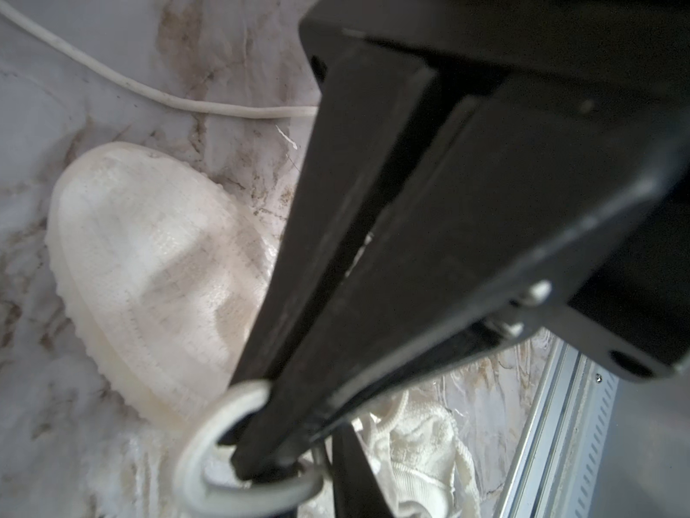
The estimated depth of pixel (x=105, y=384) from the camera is 11 cm.
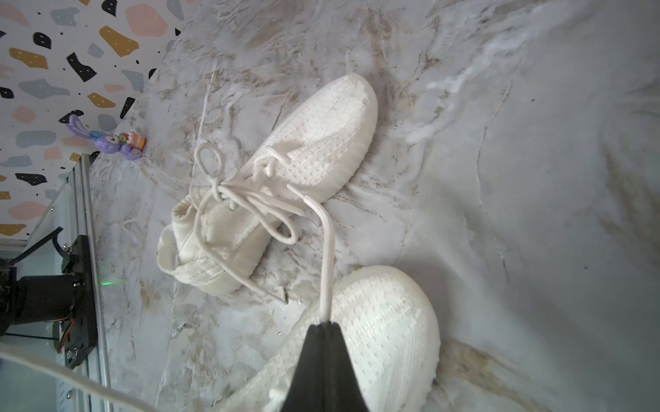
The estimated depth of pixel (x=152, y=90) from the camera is 43 cm.
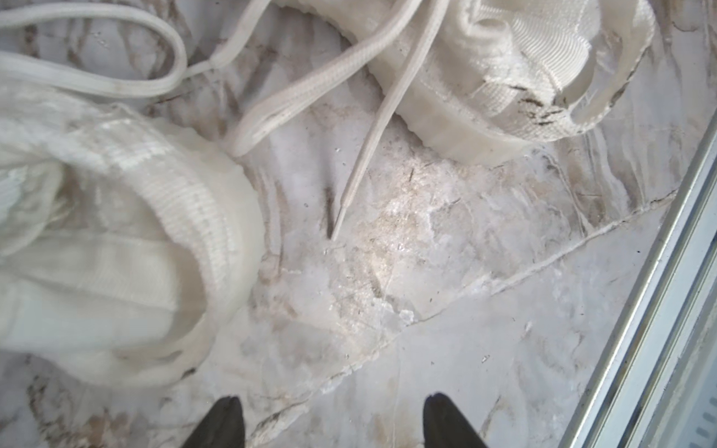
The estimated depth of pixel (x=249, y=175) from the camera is 16 cm.
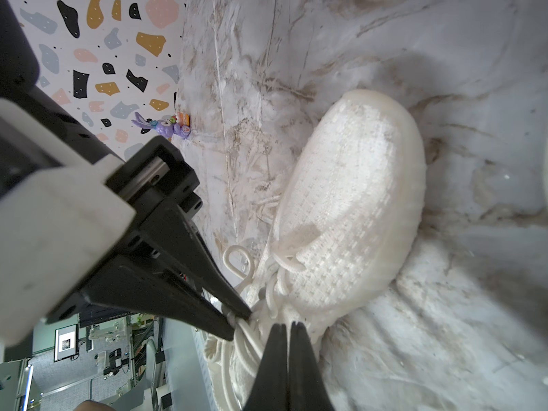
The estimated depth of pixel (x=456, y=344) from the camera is 10 cm.
